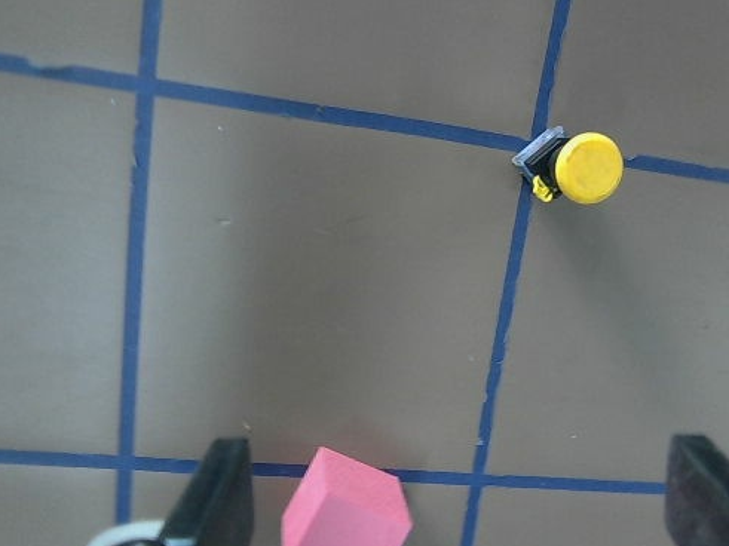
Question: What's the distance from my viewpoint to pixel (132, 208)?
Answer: roughly 16.7 inches

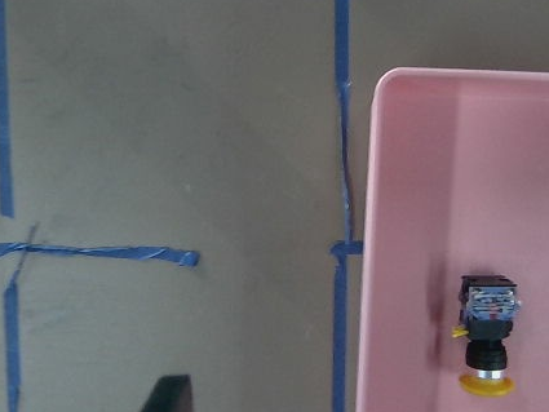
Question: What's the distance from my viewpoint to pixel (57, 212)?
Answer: roughly 17.3 inches

